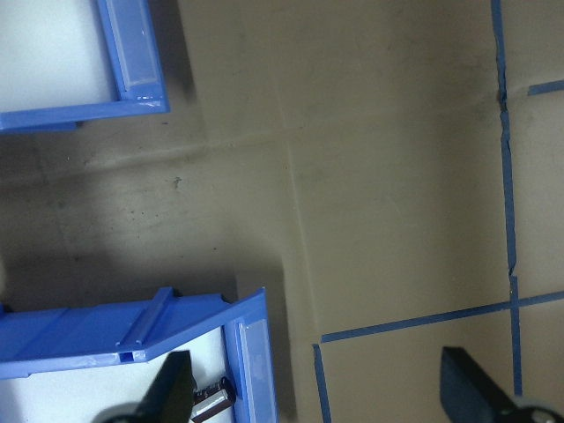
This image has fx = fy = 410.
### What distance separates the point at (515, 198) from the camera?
17.9in.

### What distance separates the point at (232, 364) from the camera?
17.2in.

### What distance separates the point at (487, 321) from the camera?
19.0in.

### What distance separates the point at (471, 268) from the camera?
18.5in.

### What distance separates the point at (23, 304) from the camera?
17.8in.

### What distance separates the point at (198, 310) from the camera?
16.3in.

